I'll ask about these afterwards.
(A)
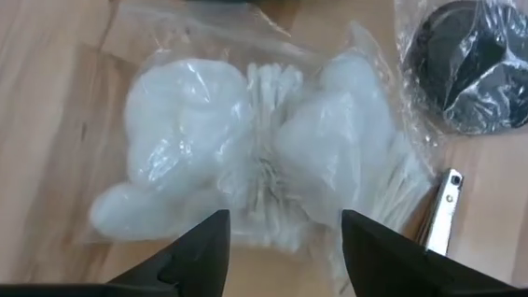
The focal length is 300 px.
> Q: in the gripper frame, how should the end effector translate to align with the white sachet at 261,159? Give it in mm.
11 left, then 17 up
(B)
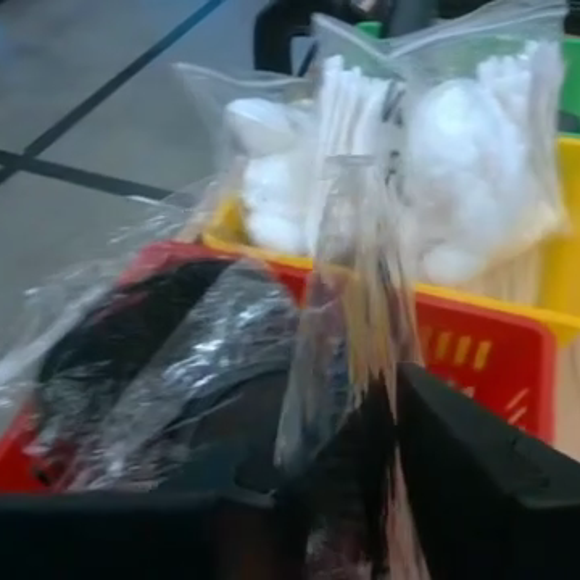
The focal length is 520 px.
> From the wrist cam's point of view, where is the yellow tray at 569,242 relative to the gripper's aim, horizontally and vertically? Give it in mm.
97 right, then 1 up
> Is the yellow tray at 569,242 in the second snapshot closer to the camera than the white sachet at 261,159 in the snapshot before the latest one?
No
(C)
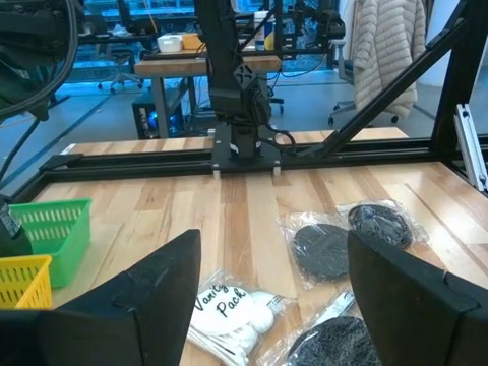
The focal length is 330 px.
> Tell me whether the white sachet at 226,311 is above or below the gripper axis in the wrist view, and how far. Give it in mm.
159 down
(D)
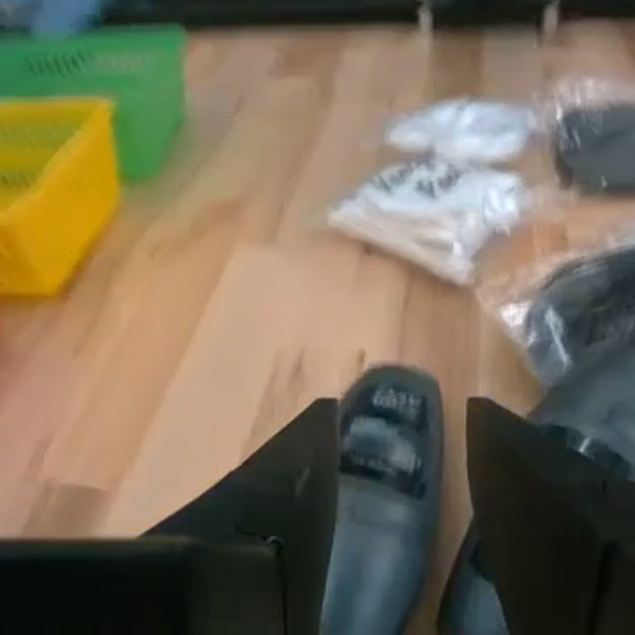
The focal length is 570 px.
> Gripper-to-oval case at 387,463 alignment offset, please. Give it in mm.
2 left, then 42 down
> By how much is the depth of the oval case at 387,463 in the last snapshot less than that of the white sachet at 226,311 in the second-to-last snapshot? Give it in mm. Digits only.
134
